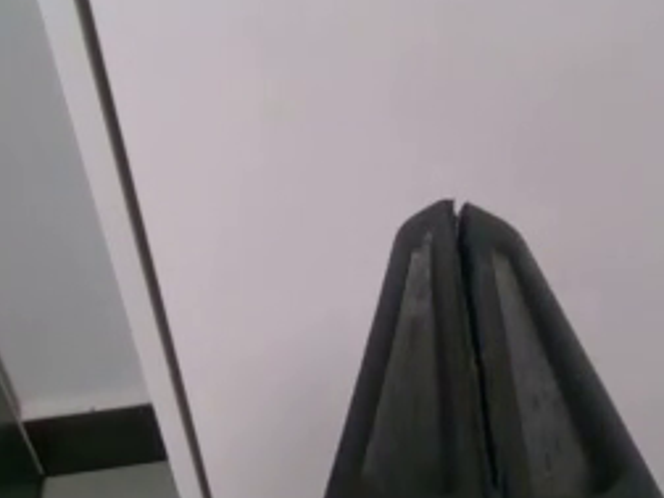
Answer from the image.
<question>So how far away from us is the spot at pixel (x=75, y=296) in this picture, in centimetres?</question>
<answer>58 cm</answer>
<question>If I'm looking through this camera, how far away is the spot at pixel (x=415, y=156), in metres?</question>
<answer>0.25 m</answer>
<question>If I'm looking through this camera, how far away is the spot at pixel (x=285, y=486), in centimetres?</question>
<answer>34 cm</answer>
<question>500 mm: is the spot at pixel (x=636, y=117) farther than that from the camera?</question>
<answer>No</answer>
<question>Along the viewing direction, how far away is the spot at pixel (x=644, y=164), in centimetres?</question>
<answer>26 cm</answer>
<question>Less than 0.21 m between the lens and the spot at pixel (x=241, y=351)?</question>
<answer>No</answer>
